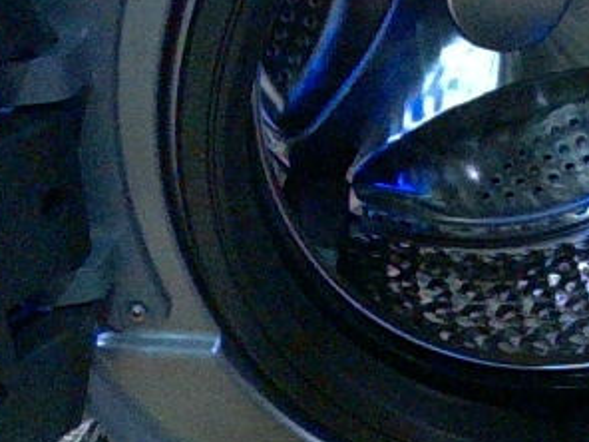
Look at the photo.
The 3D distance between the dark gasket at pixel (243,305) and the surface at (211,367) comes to 1.4 inches.
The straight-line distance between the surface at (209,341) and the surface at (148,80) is 4.9 inches.
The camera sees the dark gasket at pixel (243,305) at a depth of 14.2 inches.
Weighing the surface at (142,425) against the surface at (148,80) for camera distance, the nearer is the surface at (148,80).
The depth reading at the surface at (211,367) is 14.6 inches.
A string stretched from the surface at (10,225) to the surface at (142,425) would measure 6.0 inches.
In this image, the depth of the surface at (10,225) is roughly 10.8 inches.
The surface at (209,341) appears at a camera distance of 14.5 inches.
